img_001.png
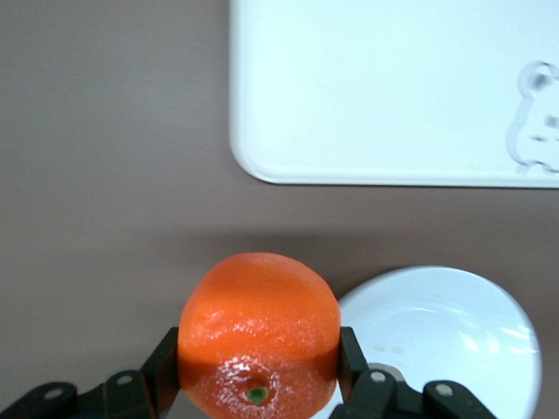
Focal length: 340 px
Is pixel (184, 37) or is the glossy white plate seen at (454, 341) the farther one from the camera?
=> The glossy white plate seen at (454, 341)
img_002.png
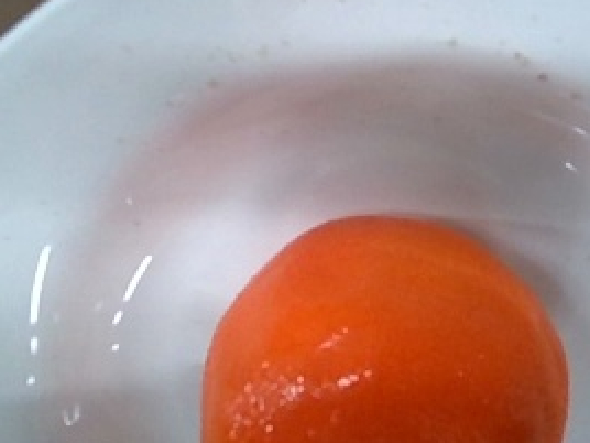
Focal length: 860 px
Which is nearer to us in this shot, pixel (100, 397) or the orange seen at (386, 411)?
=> The orange seen at (386, 411)
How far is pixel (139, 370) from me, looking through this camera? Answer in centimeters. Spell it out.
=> Twenty centimetres
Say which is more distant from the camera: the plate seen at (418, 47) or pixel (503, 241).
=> Pixel (503, 241)
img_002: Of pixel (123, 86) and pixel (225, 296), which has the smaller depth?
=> Pixel (123, 86)
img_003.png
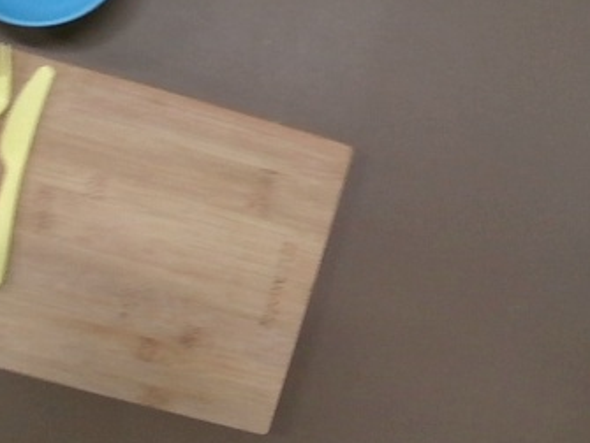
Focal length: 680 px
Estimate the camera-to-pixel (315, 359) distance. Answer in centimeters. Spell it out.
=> Fifty-five centimetres
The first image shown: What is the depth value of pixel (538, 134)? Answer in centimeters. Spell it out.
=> Thirty-one centimetres
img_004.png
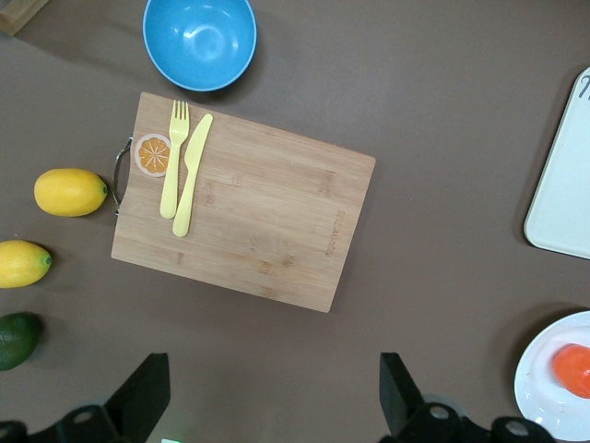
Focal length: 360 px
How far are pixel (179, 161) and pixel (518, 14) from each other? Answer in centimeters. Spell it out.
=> Fifty centimetres
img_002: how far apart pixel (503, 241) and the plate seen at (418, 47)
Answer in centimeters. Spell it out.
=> Five centimetres
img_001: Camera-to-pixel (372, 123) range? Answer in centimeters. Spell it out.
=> Twenty-nine centimetres
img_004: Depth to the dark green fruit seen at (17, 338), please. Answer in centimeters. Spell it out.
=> Forty-nine centimetres
